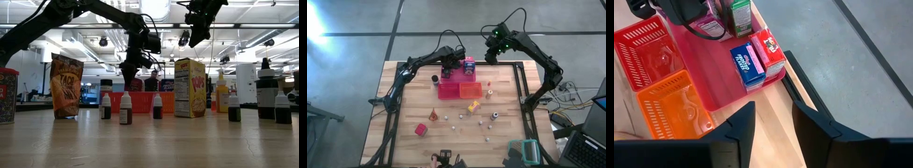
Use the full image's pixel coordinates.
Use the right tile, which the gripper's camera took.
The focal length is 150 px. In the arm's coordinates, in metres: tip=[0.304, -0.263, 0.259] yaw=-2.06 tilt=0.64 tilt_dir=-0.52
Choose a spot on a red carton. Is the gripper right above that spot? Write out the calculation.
Red carton: at (768, 49)
Where the gripper would land: (765, 122)
Offset right in the image: about 0.001 m
Offset up in the image: about 0.118 m
Image right, in the arm's axes = (cos(yaw), sin(yaw)) = (cos(-2.06), sin(-2.06)) = (-0.470, -0.883)
Image up, in the arm's axes = (-sin(yaw), cos(yaw)) = (0.883, -0.470)
Move = offset right * image right + offset up * image up = 0.001 * (-0.470, -0.883) + 0.118 * (0.883, -0.470) = (0.104, -0.056) m
Target = tip + move = (0.304, -0.263) + (0.104, -0.056) = (0.408, -0.319) m
Distance to move = sqrt(0.104^2 + (-0.056)^2) = 0.118 m
Lined up (within 0.02 m)? 0.118 >= 0.02, so no
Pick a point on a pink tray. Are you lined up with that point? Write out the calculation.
Pink tray: at (715, 84)
Where the gripper would land: (765, 122)
Offset right in the image: about -0.125 m
Offset up in the image: about 0.091 m
Image right, in the arm's axes = (cos(yaw), sin(yaw)) = (cos(-2.06), sin(-2.06)) = (-0.470, -0.883)
Image up, in the arm's axes = (-sin(yaw), cos(yaw)) = (0.883, -0.470)
Move = offset right * image right + offset up * image up = -0.125 * (-0.470, -0.883) + 0.091 * (0.883, -0.470) = (0.139, 0.068) m
Target = tip + move = (0.304, -0.263) + (0.139, 0.068) = (0.443, -0.195) m
Distance to move = sqrt(0.139^2 + 0.068^2) = 0.155 m
Lined up (within 0.02 m)? 0.155 >= 0.02, so no
